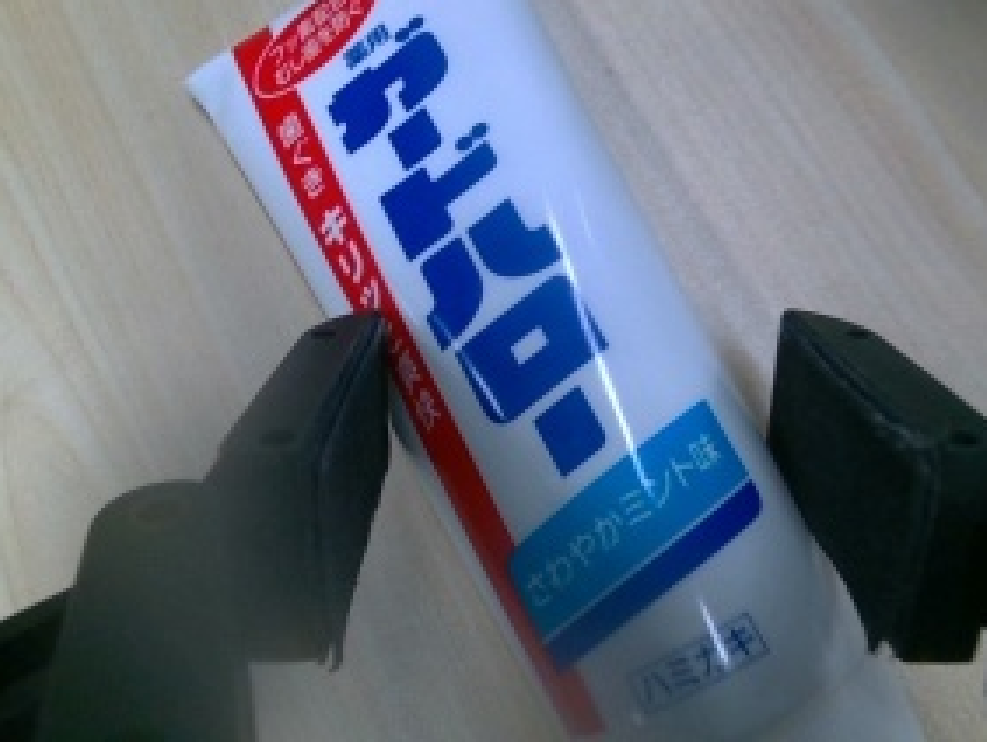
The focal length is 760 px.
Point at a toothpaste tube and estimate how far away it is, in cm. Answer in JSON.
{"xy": [526, 376], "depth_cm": 9.5}
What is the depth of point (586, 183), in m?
0.102
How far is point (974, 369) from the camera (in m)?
0.118
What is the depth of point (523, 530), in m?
0.093
